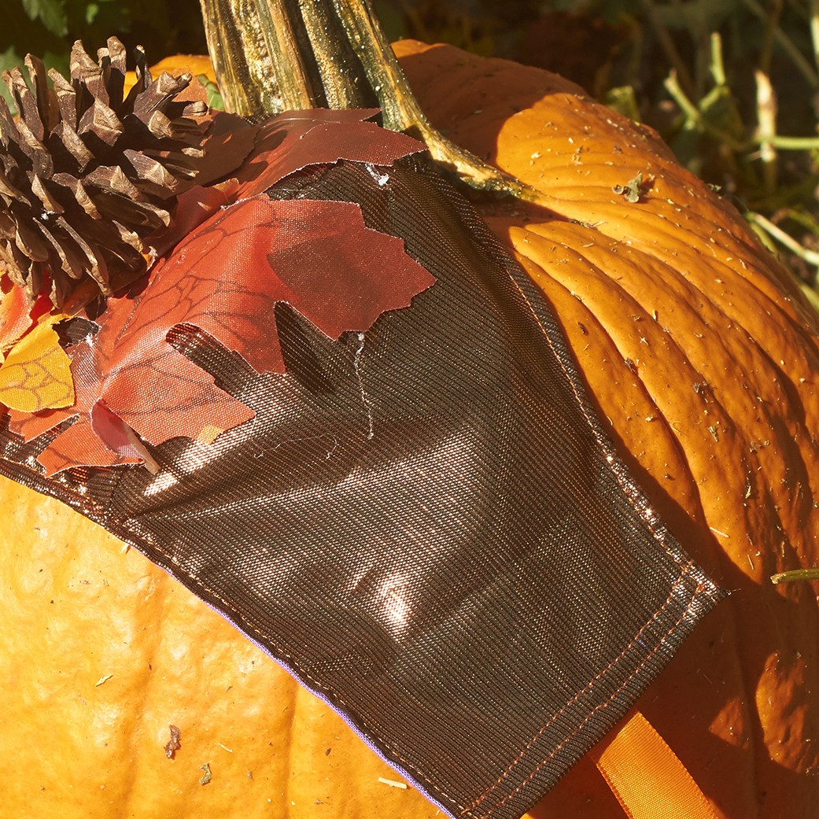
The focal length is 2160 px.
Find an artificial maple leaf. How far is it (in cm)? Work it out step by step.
Position in the image: (231, 318)
Edge pixels: (41, 455), (372, 230)
Apparent size = √((372 - 41)² + (455 - 230)²) = 400 px
Actual size ≈ 8.0 cm
Depth = focal length × actual size / apparent size = 2160 × 8.0 / 400 = 43.2 cm
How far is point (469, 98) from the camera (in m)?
0.535
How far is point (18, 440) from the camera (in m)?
0.440
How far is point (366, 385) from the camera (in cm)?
42.6
